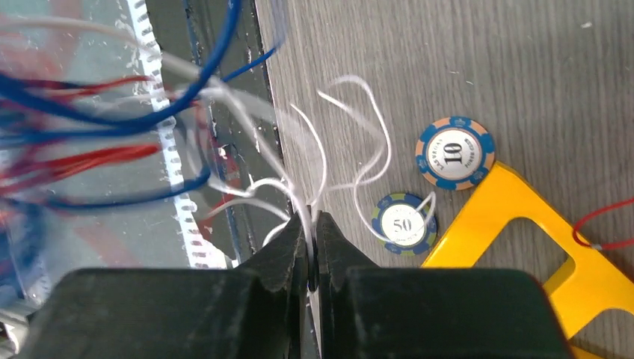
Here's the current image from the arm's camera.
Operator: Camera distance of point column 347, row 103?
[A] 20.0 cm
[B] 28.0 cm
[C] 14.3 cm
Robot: A
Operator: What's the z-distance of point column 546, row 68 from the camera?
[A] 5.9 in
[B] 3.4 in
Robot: A
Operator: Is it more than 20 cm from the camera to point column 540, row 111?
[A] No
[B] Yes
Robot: A
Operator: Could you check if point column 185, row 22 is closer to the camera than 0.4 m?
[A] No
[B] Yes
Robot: B
